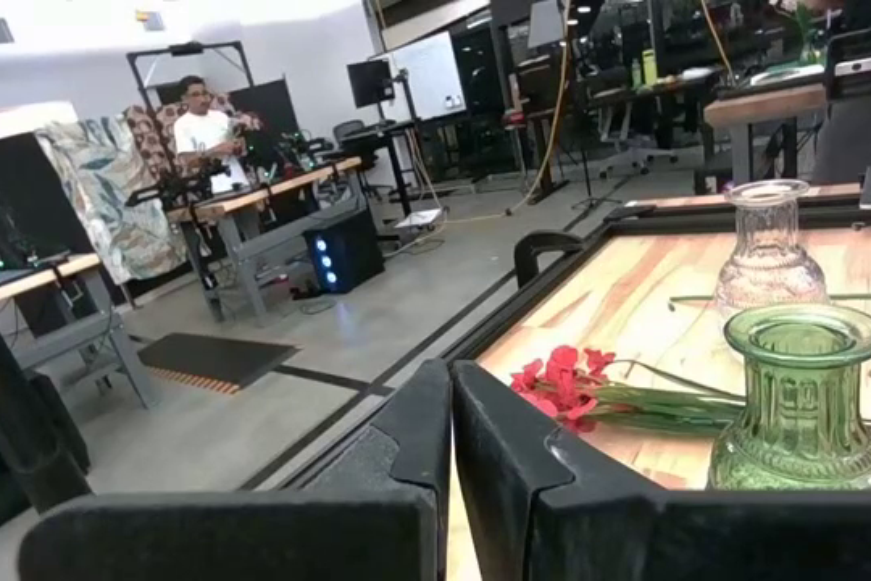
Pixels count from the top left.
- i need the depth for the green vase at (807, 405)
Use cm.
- I'd say 19.7cm.
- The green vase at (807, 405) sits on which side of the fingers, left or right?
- Easy: right.
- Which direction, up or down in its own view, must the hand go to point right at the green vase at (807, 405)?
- Looks like down.
